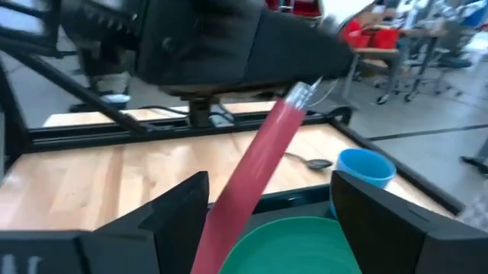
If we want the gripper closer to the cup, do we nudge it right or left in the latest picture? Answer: Right
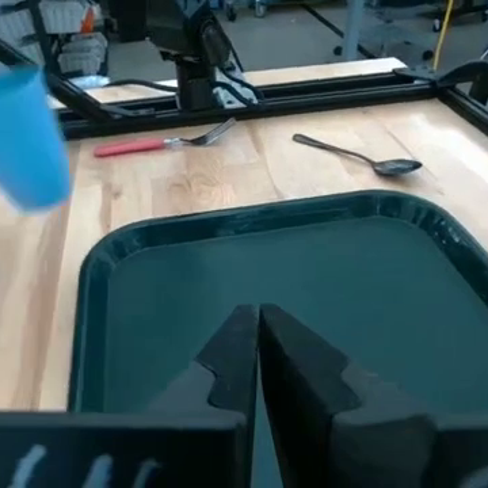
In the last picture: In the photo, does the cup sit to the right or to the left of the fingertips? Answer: Left
